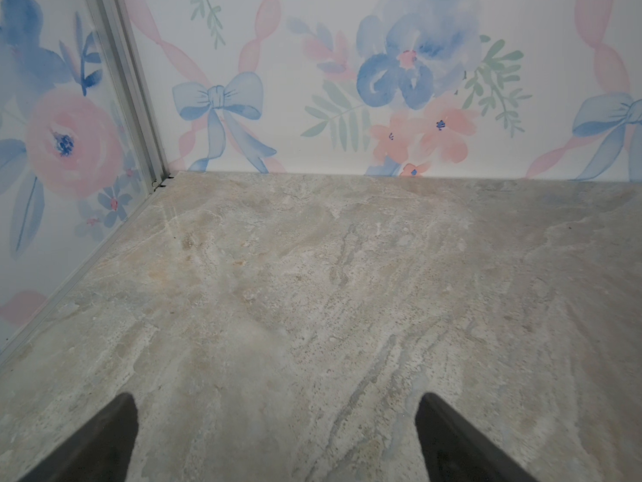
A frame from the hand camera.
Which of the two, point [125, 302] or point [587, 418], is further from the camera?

point [125, 302]

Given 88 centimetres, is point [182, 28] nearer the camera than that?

yes

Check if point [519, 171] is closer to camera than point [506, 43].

no

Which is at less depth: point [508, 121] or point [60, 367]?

point [60, 367]

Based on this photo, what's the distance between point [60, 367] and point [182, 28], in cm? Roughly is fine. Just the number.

40

